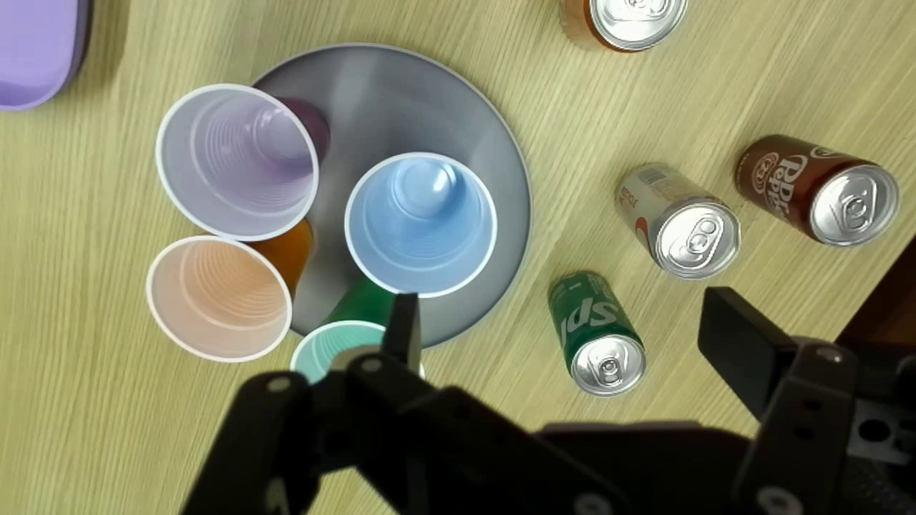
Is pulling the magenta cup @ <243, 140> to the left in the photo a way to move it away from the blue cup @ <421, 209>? Yes.
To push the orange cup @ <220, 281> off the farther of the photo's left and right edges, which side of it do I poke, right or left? Left.
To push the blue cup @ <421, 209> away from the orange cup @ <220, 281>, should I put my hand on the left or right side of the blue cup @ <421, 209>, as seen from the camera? Left.
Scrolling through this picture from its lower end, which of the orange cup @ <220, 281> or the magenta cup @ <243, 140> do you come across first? The orange cup.
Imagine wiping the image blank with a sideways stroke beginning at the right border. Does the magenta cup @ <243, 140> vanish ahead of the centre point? No.
